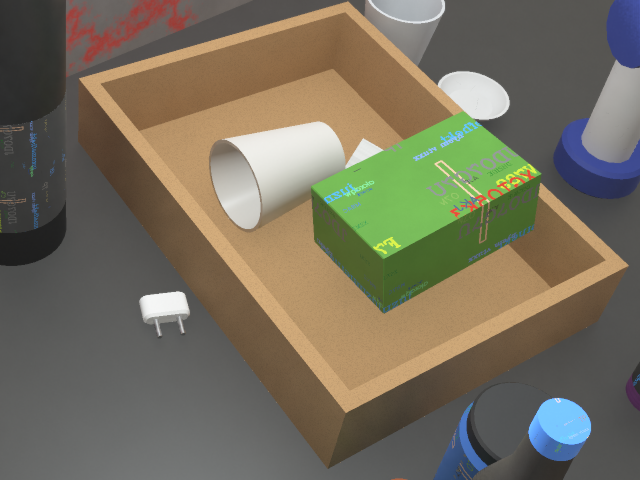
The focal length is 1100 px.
Question: Guess how far pixel <571, 383> is from the lens.
Answer: 36.3 in

Question: dist the cup seen at <274, 171> to the bowl seen at <476, 94>?
Answer: 12.9 in

Question: I want to know how far the plug seen at <165, 310> is from the camera.
Answer: 34.8 in

Question: How much distance separates the camera from the cup seen at <274, 171>?
Answer: 36.4 in

Question: Give me the depth of the box seen at <424, 209>.
Answer: 34.1 in

Question: Depth estimate for the bowl seen at <476, 94>, please.
Answer: 45.8 in

Question: Looking at this photo, what's the depth of pixel <541, 0>?
Answer: 51.8 in

